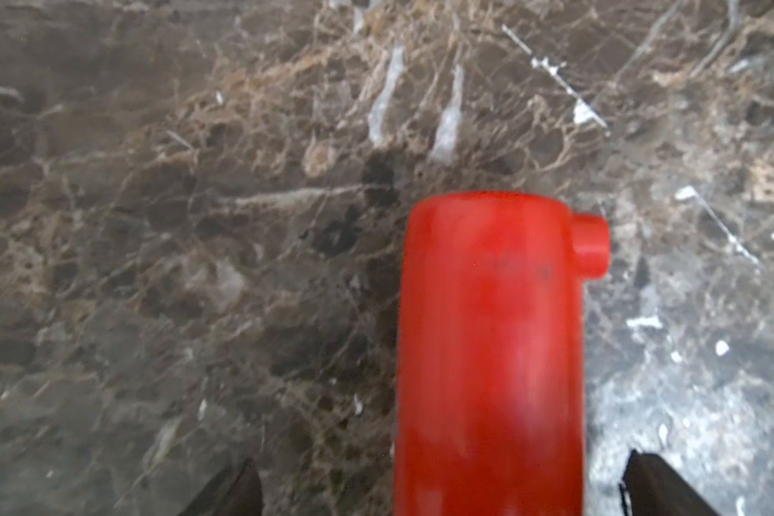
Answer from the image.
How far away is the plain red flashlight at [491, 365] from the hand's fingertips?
Roughly 3.4 centimetres.
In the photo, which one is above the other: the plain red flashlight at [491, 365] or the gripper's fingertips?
The plain red flashlight at [491, 365].
